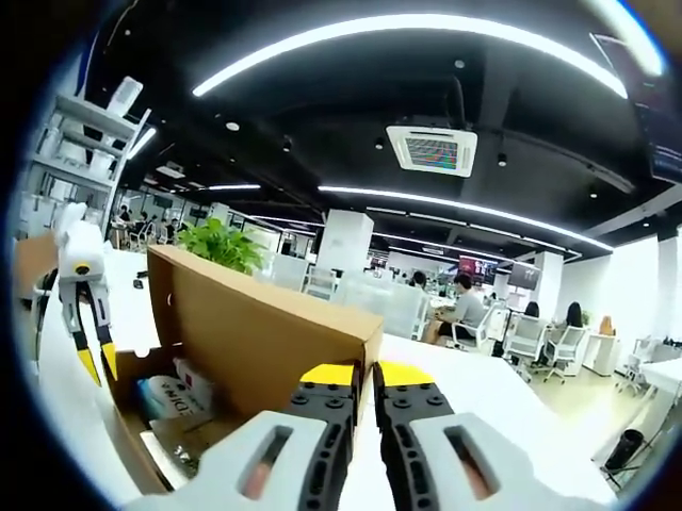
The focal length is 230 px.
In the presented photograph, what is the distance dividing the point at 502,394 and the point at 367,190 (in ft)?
12.656

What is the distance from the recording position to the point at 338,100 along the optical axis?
1.942 meters

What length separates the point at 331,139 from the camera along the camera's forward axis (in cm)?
270.1

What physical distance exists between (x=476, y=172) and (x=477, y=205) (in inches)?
40.69

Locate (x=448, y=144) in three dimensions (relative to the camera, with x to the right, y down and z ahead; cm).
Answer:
(92.9, -120.8, 200.1)

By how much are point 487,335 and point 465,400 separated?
2.491 metres

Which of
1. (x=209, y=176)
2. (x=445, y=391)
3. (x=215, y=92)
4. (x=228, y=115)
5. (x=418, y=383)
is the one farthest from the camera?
(x=209, y=176)

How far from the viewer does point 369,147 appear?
2.721 meters

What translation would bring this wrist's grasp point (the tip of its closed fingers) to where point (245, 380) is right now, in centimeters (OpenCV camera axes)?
(-12.8, 6.9, 5.6)

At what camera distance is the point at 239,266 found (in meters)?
0.707

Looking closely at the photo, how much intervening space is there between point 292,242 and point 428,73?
4163 mm

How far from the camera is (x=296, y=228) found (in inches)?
189.70

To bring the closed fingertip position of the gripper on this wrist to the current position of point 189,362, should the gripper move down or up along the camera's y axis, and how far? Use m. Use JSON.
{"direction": "down", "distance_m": 0.089}

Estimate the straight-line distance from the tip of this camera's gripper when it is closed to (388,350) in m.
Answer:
0.702

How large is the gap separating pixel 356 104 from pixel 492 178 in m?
2.064

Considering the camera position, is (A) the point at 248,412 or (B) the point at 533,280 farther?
(B) the point at 533,280

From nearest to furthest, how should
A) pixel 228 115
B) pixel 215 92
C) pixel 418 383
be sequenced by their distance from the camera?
1. pixel 418 383
2. pixel 215 92
3. pixel 228 115

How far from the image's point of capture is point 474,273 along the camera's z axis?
3.044 metres

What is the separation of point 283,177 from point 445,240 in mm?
3644

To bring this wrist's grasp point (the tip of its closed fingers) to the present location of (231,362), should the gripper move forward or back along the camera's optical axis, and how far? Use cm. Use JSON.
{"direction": "forward", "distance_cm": 6.0}

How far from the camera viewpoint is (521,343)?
7.112 feet

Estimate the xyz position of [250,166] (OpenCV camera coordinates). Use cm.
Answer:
(-210.4, -180.0, 372.1)

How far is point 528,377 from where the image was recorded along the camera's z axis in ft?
7.467

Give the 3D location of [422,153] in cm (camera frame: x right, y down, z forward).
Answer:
(72.9, -122.1, 232.3)

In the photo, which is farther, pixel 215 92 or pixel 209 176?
pixel 209 176

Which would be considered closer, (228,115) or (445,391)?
(445,391)

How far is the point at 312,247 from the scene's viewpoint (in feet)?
15.867
